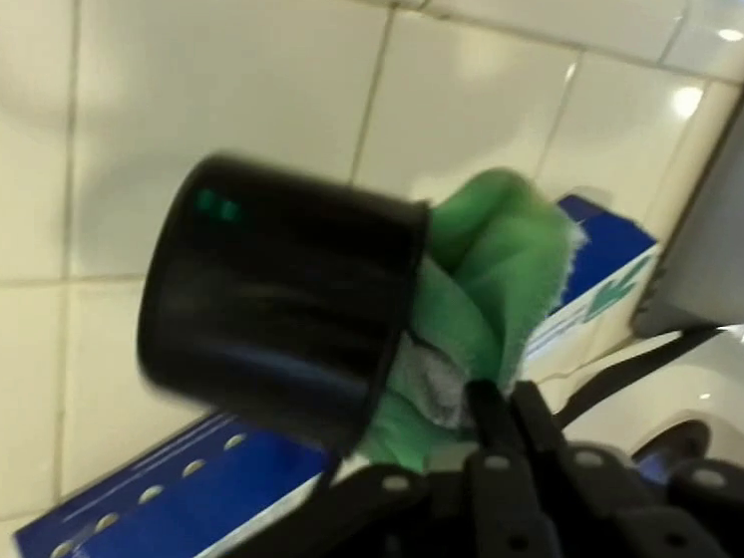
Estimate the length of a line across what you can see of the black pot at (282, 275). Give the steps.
Physical size ≈ 6.1 cm
Edge pixels: (153, 260), (401, 333)
Size in pixels = √((401 − 153)² + (333 − 260)²) = 259 px
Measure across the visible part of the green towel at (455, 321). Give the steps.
Physical size ≈ 2.7 cm
Edge pixels: (414, 305), (524, 349)
Size in pixels = √((524 − 414)² + (349 − 305)²) = 118 px
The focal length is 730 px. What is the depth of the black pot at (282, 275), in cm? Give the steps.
Depth = focal length × physical size ÷ size in pixels = 730 × 6.1 ÷ 259 = 17.2 cm
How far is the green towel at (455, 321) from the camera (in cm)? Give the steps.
Depth = focal length × physical size ÷ size in pixels = 730 × 2.7 ÷ 118 = 16.7 cm
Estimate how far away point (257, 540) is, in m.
0.106
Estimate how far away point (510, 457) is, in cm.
12.7
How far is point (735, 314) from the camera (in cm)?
58.6
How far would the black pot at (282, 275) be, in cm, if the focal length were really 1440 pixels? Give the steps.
Depth = focal length × physical size ÷ size in pixels = 1440 × 6.1 ÷ 259 = 33.9 cm
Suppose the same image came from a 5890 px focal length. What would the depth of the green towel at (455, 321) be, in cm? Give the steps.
Depth = focal length × physical size ÷ size in pixels = 5890 × 2.7 ÷ 118 = 134.8 cm
